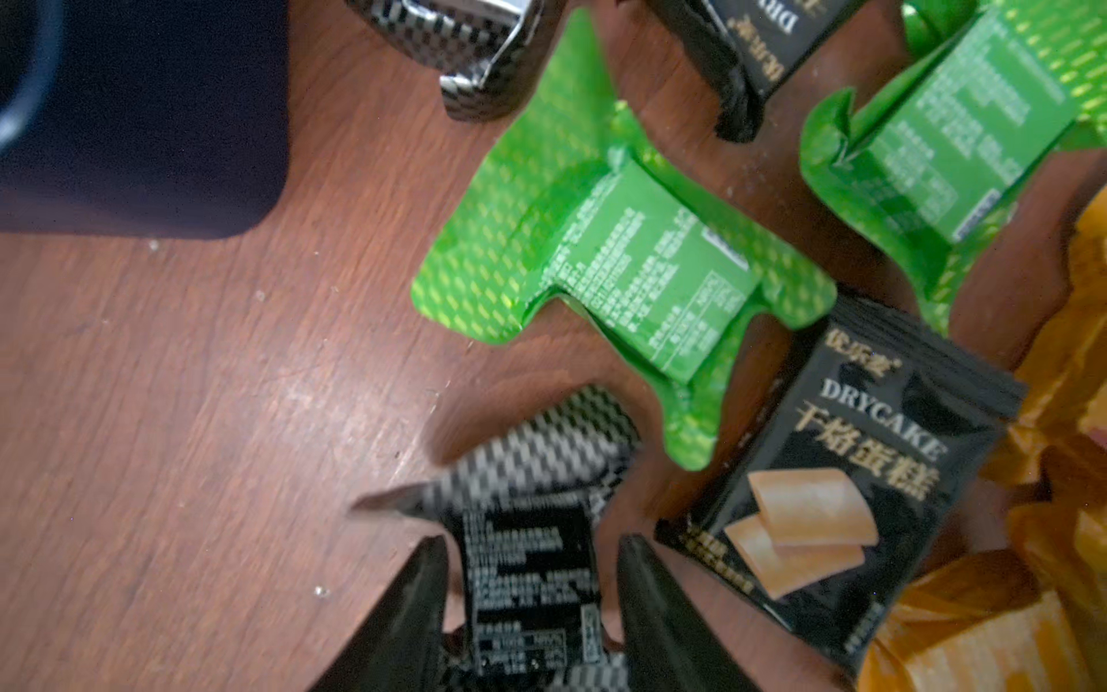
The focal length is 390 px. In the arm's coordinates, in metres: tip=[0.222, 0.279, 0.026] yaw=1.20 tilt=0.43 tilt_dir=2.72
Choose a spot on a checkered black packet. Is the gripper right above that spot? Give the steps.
Checkered black packet: pixel (486, 53)
Where the gripper would land: (542, 563)
Offset right in the picture: about -0.015 m
Offset up in the picture: about 0.113 m
Picture right, in the arm's axes = (cos(yaw), sin(yaw)) = (cos(1.20), sin(1.20)) = (0.362, 0.932)
Picture up, in the arm's axes = (-sin(yaw), cos(yaw)) = (-0.932, 0.362)
Move = offset right * picture right + offset up * picture up = -0.015 * (0.362, 0.932) + 0.113 * (-0.932, 0.362) = (-0.111, 0.027) m
Target = tip + move = (0.222, 0.279) + (-0.111, 0.027) = (0.111, 0.306) m
Distance to move = sqrt((-0.111)^2 + 0.027^2) = 0.114 m
Lined up (within 0.02 m)? 0.114 >= 0.02, so no
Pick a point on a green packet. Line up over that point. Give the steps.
Green packet: pixel (578, 222)
Where the gripper would land: (542, 563)
Offset right in the picture: about 0.007 m
Offset up in the picture: about 0.077 m
Picture right, in the arm's axes = (cos(yaw), sin(yaw)) = (cos(1.20), sin(1.20)) = (0.362, 0.932)
Picture up, in the arm's axes = (-sin(yaw), cos(yaw)) = (-0.932, 0.362)
Move = offset right * picture right + offset up * picture up = 0.007 * (0.362, 0.932) + 0.077 * (-0.932, 0.362) = (-0.069, 0.034) m
Target = tip + move = (0.222, 0.279) + (-0.069, 0.034) = (0.153, 0.313) m
Distance to move = sqrt((-0.069)^2 + 0.034^2) = 0.077 m
Already lined up (within 0.02 m)? 0.077 >= 0.02, so no
